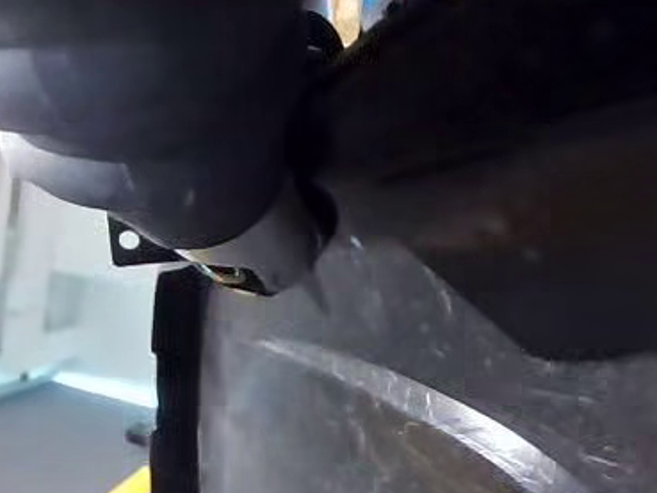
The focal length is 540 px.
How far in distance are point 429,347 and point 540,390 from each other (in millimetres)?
27

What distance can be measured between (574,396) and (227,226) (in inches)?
3.79

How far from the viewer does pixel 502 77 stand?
84 mm

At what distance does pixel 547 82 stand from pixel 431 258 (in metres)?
0.064

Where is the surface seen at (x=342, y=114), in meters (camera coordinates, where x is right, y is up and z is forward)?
(0.002, 0.021, 0.087)

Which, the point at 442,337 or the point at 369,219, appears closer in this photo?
the point at 369,219

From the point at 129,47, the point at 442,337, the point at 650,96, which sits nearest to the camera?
the point at 129,47

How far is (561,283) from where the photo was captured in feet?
0.415

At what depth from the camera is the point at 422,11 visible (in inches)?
3.15

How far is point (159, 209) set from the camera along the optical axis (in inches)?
2.69

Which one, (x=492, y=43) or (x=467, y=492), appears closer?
(x=492, y=43)

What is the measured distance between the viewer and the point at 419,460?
0.150 meters

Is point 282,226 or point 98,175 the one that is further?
point 282,226

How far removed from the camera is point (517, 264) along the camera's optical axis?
0.420 feet

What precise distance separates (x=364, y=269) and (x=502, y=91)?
7.3 centimetres

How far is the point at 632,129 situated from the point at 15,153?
83 mm

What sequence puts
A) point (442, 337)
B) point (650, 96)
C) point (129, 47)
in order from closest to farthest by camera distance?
point (129, 47) < point (650, 96) < point (442, 337)

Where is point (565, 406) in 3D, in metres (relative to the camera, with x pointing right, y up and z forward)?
(0.055, -0.037, 0.132)

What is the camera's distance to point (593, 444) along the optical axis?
0.130 metres

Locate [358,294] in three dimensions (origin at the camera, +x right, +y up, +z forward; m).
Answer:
(0.008, -0.013, 0.153)

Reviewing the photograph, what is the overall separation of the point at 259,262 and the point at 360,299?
6.7 cm

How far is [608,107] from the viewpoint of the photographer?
0.081 metres

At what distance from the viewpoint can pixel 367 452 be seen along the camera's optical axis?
163mm
